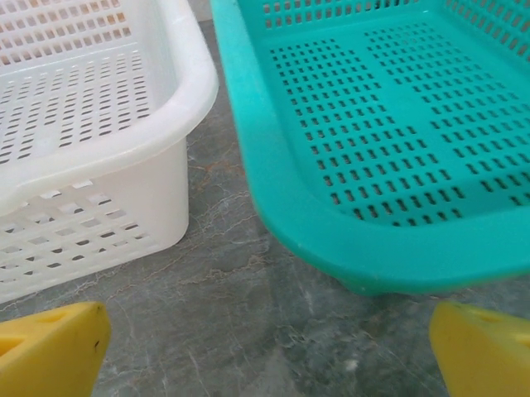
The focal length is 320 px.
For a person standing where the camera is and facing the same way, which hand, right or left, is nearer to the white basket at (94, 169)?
left
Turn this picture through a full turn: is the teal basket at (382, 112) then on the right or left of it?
right
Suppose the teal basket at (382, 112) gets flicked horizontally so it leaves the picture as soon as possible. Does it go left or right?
right
